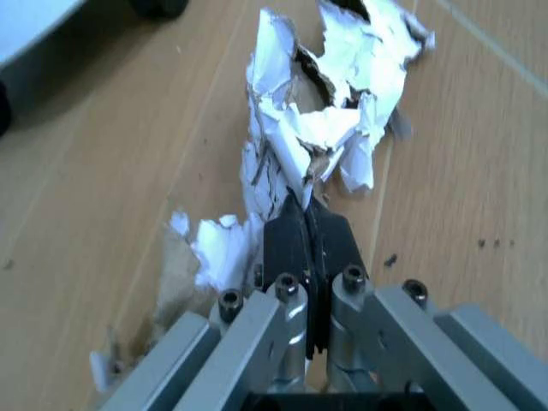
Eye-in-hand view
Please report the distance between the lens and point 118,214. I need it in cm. about 22.1 cm
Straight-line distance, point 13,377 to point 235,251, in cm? about 19.3 cm
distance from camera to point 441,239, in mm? about 145 mm
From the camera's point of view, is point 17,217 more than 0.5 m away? nope
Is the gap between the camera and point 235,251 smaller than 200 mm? yep
